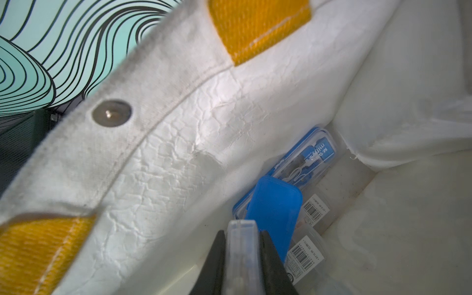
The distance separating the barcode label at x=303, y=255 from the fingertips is 10.2 centimeters.
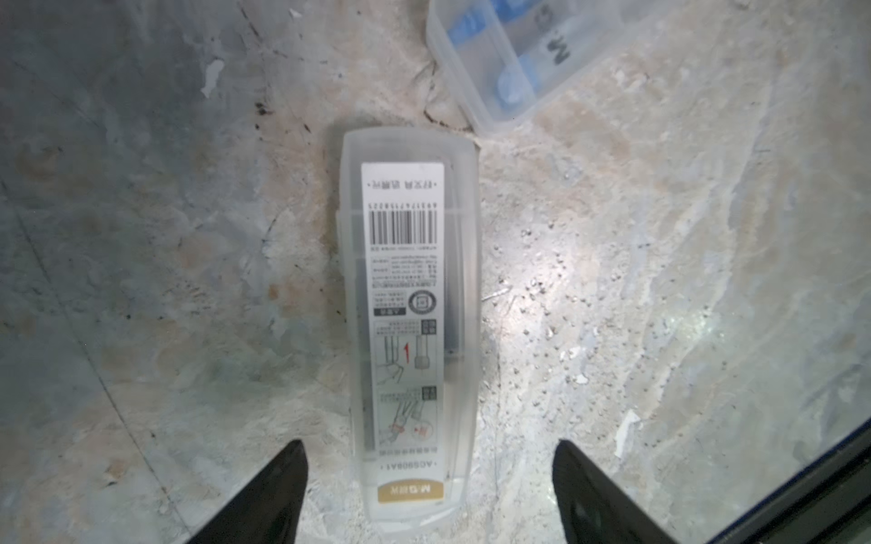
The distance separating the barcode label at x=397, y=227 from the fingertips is 6.5 centimeters.
